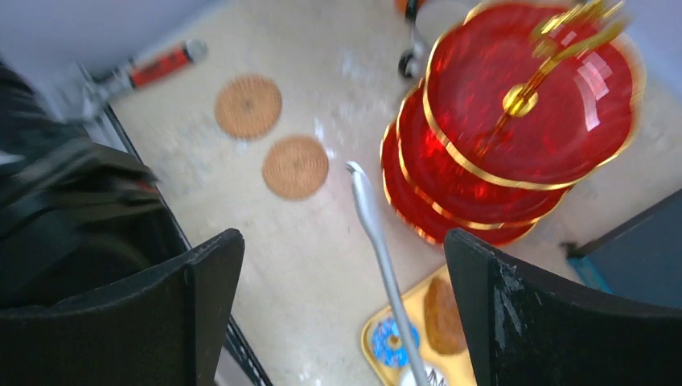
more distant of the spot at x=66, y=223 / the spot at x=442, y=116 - the spot at x=442, y=116
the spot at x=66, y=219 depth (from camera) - 0.090 m
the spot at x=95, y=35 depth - 0.556 m
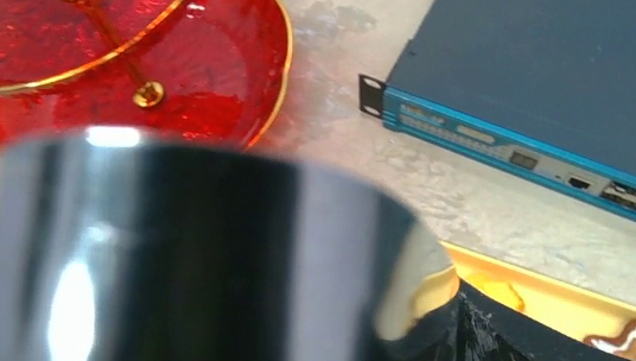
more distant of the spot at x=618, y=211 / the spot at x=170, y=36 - the spot at x=170, y=36
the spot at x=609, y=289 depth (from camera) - 0.309 m
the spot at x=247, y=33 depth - 0.410 m
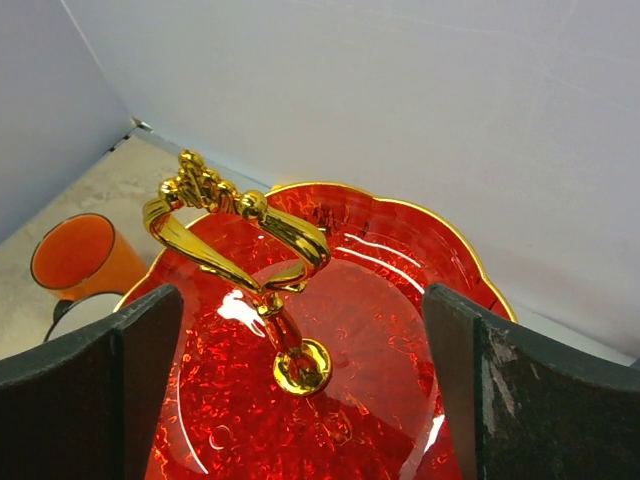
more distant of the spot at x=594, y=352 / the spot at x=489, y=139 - the spot at x=594, y=352
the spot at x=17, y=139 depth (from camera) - 0.558 m
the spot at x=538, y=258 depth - 0.375 m
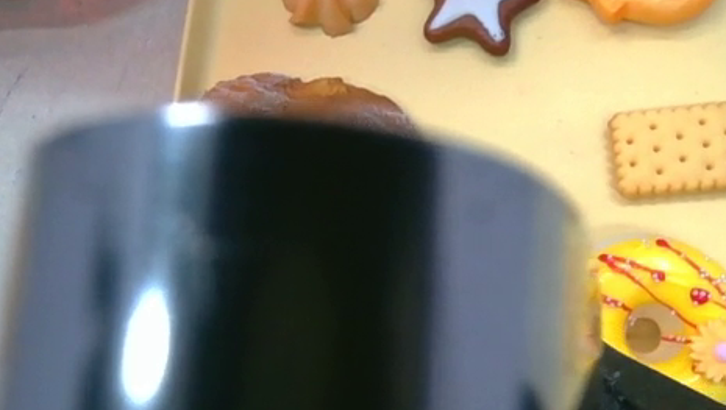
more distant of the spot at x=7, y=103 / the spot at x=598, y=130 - the spot at x=7, y=103
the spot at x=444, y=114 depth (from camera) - 0.269 m
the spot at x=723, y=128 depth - 0.244 m
